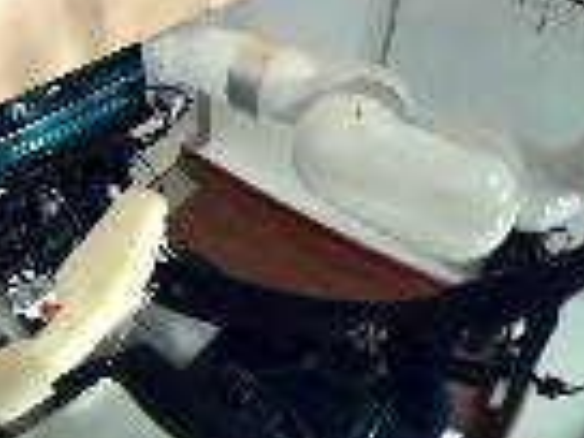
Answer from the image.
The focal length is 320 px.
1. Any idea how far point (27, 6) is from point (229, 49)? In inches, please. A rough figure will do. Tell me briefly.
roughly 9 inches
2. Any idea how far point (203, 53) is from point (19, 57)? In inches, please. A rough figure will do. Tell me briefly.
roughly 9 inches
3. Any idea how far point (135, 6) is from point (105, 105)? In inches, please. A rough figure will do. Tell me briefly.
roughly 6 inches
